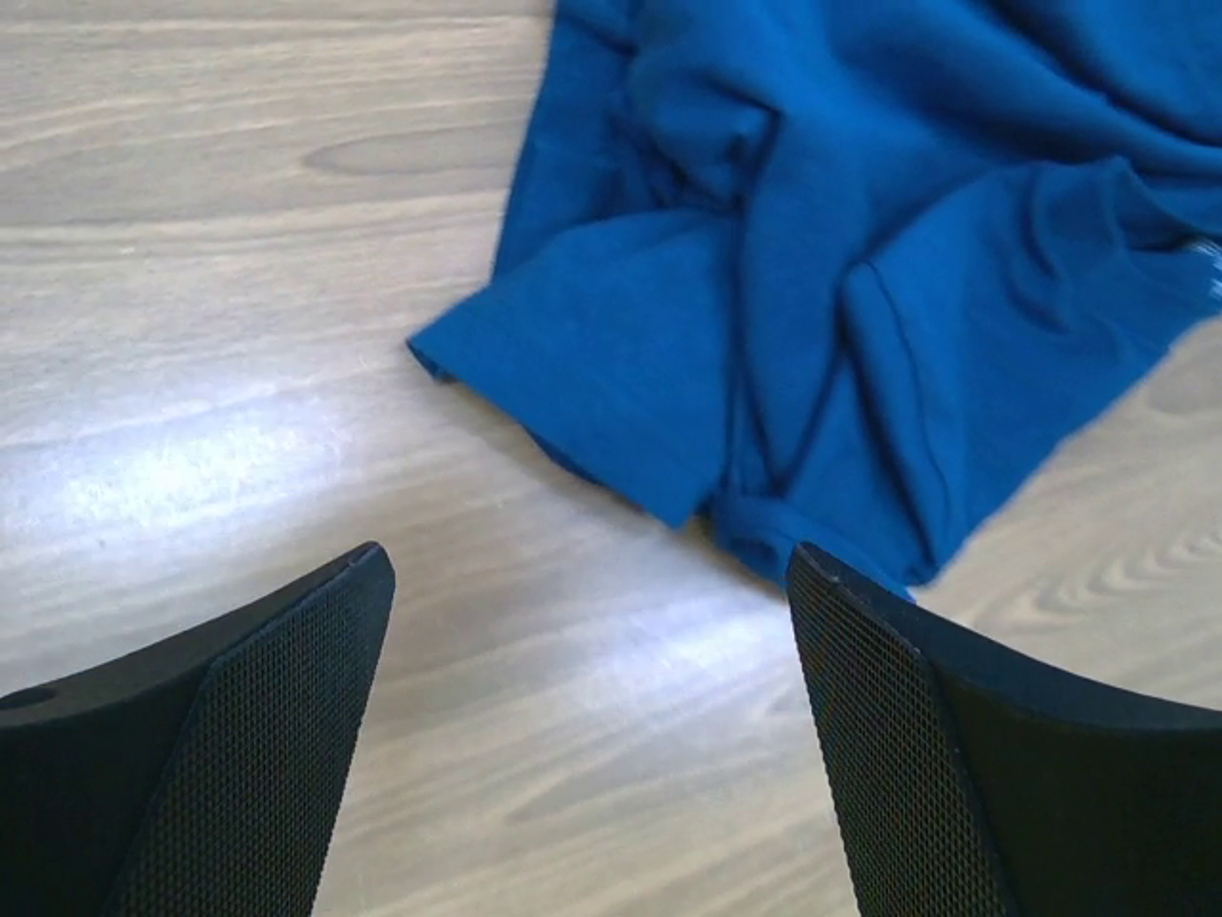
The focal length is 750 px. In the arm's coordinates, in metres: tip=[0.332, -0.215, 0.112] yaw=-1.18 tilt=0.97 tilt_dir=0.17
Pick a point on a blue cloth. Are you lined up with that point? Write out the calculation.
Blue cloth: pixel (837, 253)
Going straight down, the gripper lands at: (503, 543)
Offset right in the picture ≈ 0.103 m
Offset up in the picture ≈ 0.095 m
Picture right, in the arm's axes = (cos(yaw), sin(yaw)) = (cos(-1.18), sin(-1.18)) = (0.381, -0.925)
Picture up, in the arm's axes = (-sin(yaw), cos(yaw)) = (0.925, 0.381)
Move = offset right × picture right + offset up × picture up = 0.103 × (0.381, -0.925) + 0.095 × (0.925, 0.381) = (0.127, -0.059) m
New position = tip + move = (0.332, -0.215) + (0.127, -0.059) = (0.459, -0.274) m
Distance to move = √(0.127² + (-0.059)²) = 0.140 m
Lined up (within 0.02 m)? 0.140 ≥ 0.02, so no
